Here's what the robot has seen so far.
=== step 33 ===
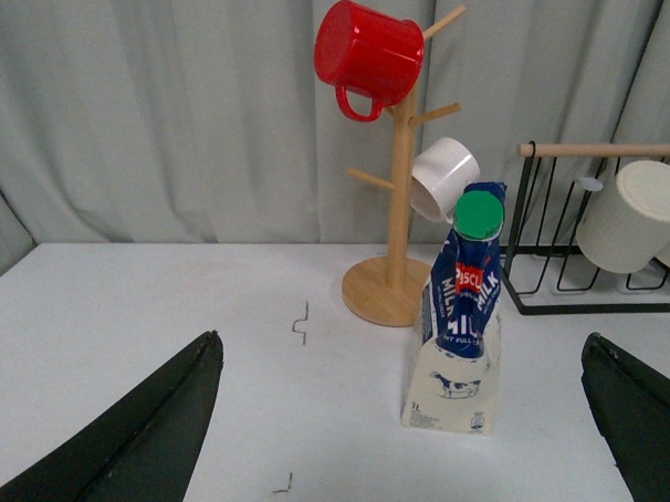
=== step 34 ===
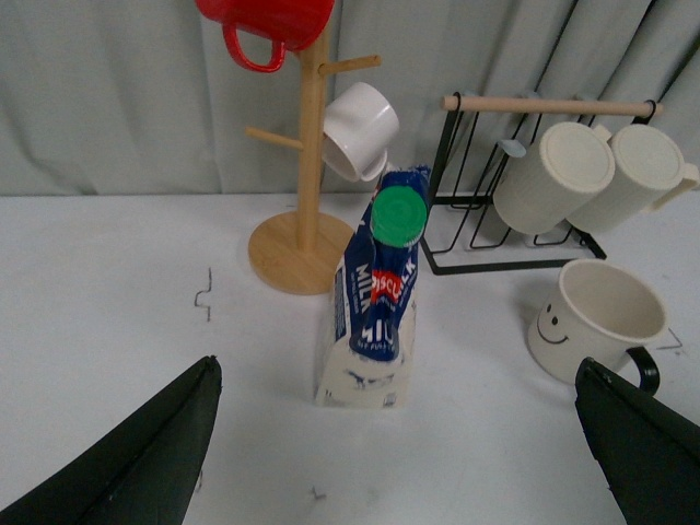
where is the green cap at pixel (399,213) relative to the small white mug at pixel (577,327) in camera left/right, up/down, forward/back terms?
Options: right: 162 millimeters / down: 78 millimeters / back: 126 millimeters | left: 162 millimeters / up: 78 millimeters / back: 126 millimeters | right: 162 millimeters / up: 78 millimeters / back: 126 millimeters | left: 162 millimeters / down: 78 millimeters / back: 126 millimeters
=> left: 162 millimeters / up: 78 millimeters / back: 126 millimeters
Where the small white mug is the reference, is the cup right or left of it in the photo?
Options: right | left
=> left
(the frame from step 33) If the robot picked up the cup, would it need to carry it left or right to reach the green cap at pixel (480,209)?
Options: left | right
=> right
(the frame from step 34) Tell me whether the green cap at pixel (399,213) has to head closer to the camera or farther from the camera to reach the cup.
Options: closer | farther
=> farther
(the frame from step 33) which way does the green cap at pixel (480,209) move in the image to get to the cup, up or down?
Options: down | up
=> up
